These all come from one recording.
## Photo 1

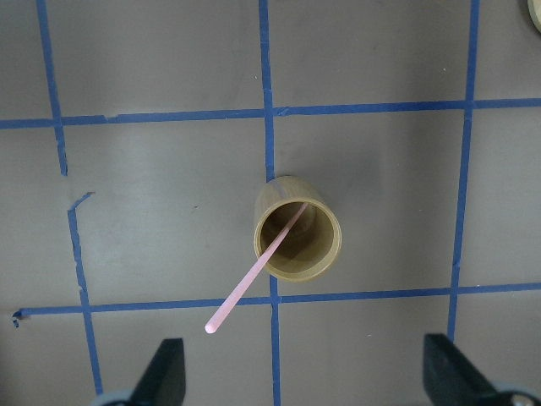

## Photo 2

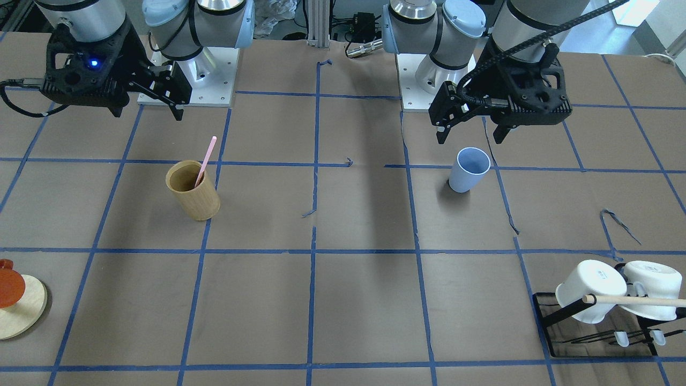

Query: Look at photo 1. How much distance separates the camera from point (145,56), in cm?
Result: approx. 44.2 cm
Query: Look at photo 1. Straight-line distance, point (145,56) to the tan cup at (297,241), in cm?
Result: approx. 27.2 cm
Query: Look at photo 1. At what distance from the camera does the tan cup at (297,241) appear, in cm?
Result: approx. 46.1 cm
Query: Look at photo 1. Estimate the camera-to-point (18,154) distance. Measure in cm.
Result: approx. 46.3 cm
